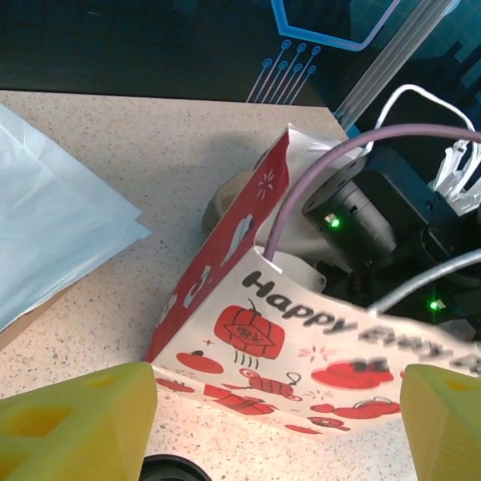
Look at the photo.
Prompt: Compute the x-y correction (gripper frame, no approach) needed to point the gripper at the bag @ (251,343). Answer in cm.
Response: 1.8 centimetres to the left, 10.2 centimetres down.

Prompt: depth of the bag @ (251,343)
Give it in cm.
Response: Approx. 25.3 centimetres.

